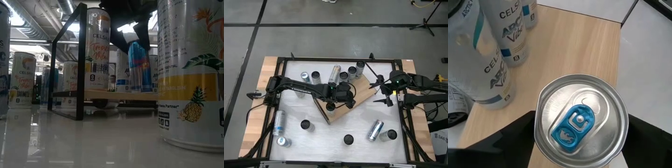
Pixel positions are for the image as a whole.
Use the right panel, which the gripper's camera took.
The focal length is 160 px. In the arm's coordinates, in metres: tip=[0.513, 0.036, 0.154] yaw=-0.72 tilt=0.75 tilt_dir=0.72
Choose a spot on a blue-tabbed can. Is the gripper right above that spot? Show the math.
Blue-tabbed can: at (581, 122)
Going straight down, the gripper lands at: (573, 116)
Gap right in the image ≈ -0.001 m
Gap up in the image ≈ -0.008 m
Image right, in the arm's axes = (cos(yaw), sin(yaw)) = (cos(-0.72), sin(-0.72)) = (0.752, -0.659)
Image up, in the arm's axes = (-sin(yaw), cos(yaw)) = (0.659, 0.752)
Move = gap right × image right + gap up × image up = -0.001 × (0.752, -0.659) + (-0.008) × (0.659, 0.752) = (-0.006, -0.005) m
Goal = tip + move = (0.513, 0.036) + (-0.006, -0.005) = (0.507, 0.031) m
Length of the move = √((-0.006)² + (-0.005)²) = 0.008 m
Lined up (within 0.02 m)? 0.008 < 0.02, so yes
